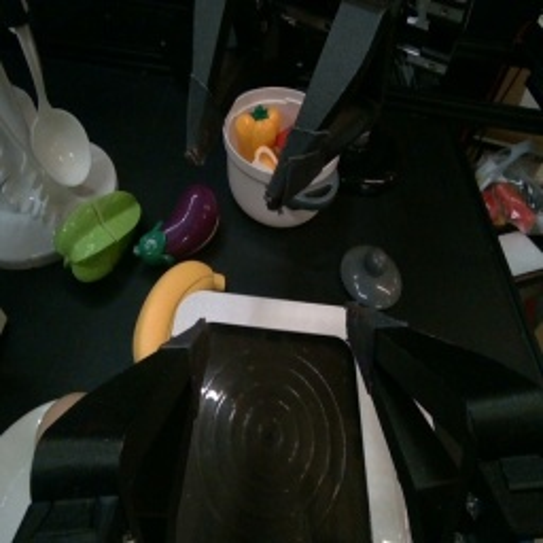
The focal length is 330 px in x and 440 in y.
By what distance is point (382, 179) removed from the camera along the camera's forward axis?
324 mm

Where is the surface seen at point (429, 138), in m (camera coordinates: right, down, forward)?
(0.184, -0.119, 0.387)

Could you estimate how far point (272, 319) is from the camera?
0.216 m

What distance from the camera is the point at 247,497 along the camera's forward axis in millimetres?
165

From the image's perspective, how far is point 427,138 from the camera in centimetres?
38.6

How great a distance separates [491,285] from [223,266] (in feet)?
0.756

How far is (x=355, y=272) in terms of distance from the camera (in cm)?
26.6

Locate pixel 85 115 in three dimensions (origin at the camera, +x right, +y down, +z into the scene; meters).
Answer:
(-0.202, -0.129, 0.357)

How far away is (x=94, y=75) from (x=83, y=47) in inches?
1.59

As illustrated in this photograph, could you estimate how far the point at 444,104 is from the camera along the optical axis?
1.325 feet

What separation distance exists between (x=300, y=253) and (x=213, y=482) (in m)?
0.159

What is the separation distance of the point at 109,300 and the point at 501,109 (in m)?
0.462

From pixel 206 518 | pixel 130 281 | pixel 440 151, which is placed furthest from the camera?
pixel 440 151

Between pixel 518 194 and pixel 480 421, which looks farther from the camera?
pixel 518 194

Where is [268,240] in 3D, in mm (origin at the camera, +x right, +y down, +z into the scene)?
(-3, -22, 290)

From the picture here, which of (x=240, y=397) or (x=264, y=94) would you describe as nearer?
(x=240, y=397)

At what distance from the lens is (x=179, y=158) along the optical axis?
334mm

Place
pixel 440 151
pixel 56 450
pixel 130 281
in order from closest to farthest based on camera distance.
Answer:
pixel 56 450
pixel 130 281
pixel 440 151

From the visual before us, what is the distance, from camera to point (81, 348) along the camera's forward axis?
0.230 meters

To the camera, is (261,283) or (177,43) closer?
(261,283)

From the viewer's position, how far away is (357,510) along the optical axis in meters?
0.165

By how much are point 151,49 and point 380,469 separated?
426 millimetres

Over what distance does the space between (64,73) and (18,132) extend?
19.7cm
